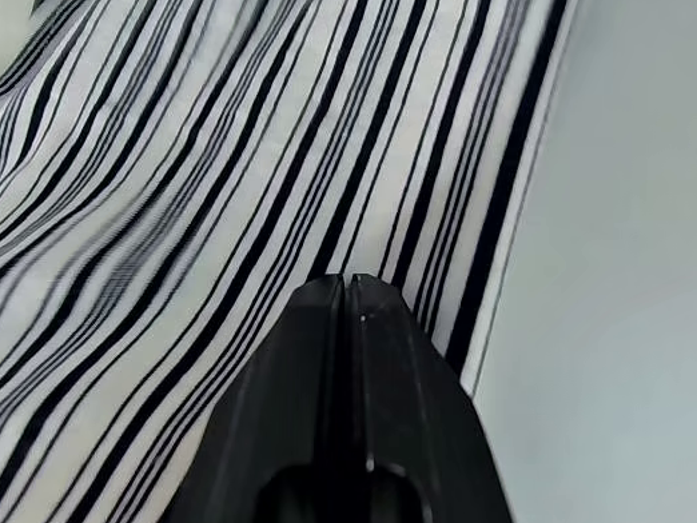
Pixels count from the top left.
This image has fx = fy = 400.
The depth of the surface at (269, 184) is 115mm.
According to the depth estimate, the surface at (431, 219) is 100mm from the camera.
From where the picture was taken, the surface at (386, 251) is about 101mm away.
